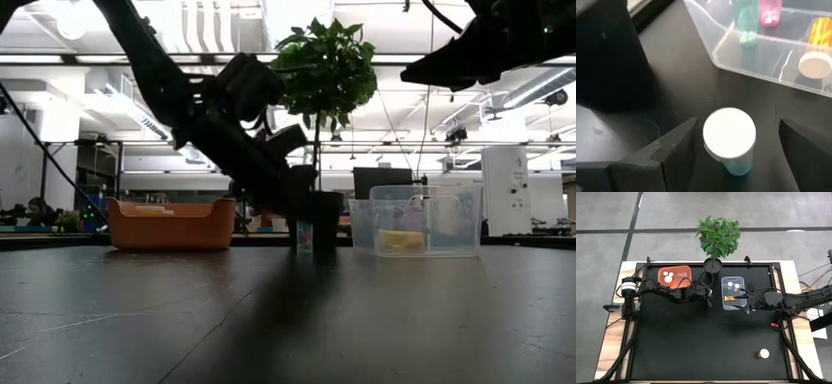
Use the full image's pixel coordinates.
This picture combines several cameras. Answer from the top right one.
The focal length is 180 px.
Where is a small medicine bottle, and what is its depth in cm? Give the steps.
Position in the image: (729, 135)
Edge pixels: (704, 141), (755, 141)
Span in pixels = 755 - 704 = 51 px
Physical span ≈ 2.6 cm
Depth = focal length · physical span / span in pixels = 180 · 2.6 / 51 = 9.2 cm
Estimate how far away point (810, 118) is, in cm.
15.0
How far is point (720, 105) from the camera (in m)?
0.17
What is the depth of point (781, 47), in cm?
13.2
